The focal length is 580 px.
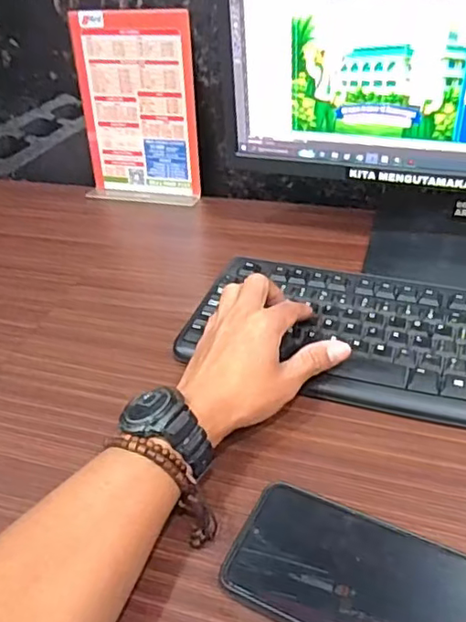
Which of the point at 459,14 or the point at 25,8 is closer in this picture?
the point at 459,14

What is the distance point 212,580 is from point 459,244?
0.414 metres

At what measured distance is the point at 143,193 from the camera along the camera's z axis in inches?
30.32

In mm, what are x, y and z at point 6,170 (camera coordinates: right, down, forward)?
(-338, -210, 877)

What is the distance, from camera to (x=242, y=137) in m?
0.605

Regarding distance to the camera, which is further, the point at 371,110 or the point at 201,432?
the point at 371,110

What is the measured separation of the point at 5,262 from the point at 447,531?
526 mm

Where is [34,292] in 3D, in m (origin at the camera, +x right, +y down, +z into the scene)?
(-0.204, -0.018, 0.598)

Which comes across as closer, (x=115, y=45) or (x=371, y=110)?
(x=371, y=110)

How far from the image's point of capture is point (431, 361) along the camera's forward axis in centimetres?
45.2

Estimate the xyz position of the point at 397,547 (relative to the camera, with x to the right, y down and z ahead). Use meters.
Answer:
(0.097, 0.140, 0.338)

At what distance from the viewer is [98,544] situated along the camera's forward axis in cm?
30.8

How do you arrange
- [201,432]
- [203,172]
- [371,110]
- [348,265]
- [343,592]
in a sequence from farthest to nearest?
[203,172], [348,265], [371,110], [201,432], [343,592]

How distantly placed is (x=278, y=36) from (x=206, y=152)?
0.750 feet

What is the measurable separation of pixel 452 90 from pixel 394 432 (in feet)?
0.987

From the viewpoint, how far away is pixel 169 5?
647 millimetres

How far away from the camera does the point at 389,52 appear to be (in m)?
0.511

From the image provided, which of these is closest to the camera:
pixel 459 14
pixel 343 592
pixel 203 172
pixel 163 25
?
pixel 343 592

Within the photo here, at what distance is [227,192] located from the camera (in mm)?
765

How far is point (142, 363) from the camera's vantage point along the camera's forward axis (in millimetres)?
533

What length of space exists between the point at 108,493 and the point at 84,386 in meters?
0.189

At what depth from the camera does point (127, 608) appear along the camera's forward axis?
335 millimetres
